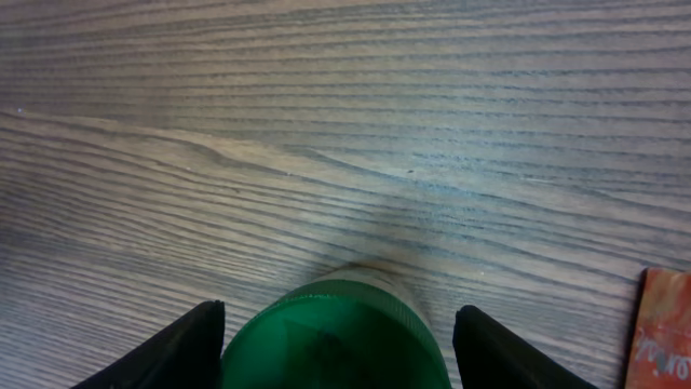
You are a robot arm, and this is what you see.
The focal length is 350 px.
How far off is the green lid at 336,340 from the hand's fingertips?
I estimate 1.3cm.

